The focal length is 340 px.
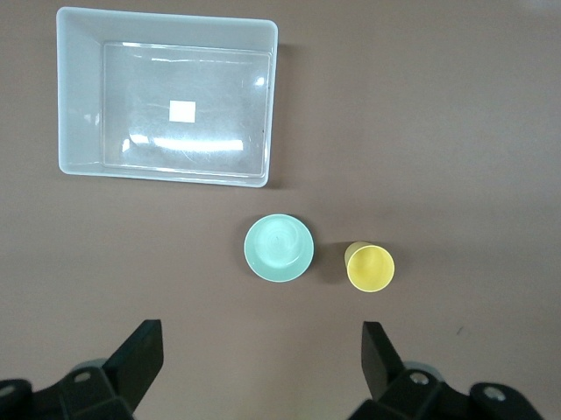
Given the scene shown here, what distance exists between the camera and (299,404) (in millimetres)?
660

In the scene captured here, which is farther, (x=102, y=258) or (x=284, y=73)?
(x=102, y=258)

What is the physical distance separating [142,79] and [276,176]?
28.8 cm

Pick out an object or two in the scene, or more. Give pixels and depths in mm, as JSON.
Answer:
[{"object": "cup", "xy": [370, 267], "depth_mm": 573}, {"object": "bowl", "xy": [279, 248], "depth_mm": 620}, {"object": "box", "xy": [79, 87], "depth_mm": 538}]

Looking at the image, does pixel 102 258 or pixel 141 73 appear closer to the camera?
pixel 141 73

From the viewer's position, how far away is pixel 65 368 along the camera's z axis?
0.656 metres

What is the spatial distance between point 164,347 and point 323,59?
23.87 inches

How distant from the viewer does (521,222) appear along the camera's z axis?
0.614 metres

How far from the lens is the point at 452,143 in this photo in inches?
23.55

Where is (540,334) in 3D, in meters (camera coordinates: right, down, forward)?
(0.488, 0.230, 0.639)

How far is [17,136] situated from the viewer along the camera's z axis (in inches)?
23.77

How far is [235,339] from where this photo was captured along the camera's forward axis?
25.42 inches

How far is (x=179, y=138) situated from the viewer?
600mm

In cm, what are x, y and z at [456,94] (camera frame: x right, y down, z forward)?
(30.2, -20.9, 58.8)

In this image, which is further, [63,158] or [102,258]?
[102,258]

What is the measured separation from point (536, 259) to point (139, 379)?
2.360 ft

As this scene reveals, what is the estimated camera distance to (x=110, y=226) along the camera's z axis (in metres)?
0.621

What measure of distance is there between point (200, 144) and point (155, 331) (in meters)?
0.497
